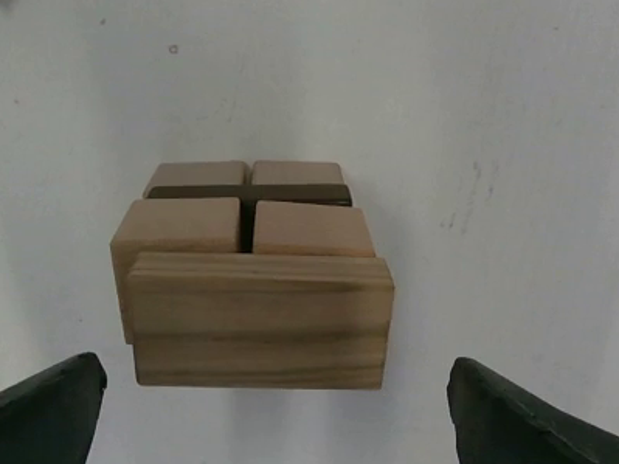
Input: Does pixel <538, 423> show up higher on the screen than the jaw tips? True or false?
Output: false
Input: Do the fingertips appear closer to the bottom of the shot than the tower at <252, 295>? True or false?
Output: true
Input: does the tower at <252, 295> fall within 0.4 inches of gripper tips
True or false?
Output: false
